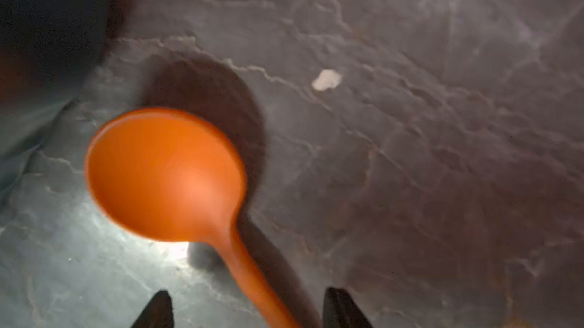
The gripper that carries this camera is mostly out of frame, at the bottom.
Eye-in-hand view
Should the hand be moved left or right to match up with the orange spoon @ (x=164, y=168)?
left
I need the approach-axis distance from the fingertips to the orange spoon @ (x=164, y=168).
0.6 in
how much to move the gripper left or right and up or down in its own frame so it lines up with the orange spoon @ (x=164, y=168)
0.9 in to the left, 1.4 in up
